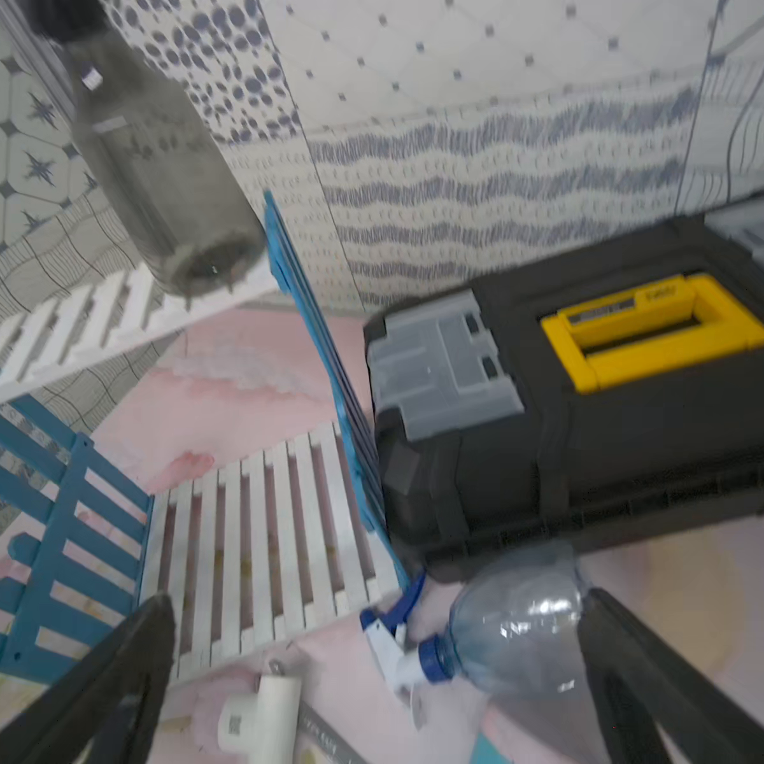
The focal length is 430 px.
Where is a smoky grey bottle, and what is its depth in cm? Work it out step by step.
Pixel: (162, 179)
Opposite edges: (87, 164), (190, 101)
Span in pixels = sqrt((190 - 87)^2 + (164 - 101)^2) = 121 px
Actual span ≈ 6.9 cm
Depth = focal length * actual span / span in pixels = 430 * 6.9 / 121 = 24.5 cm
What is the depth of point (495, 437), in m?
0.275
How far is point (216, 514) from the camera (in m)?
0.502
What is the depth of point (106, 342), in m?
0.296
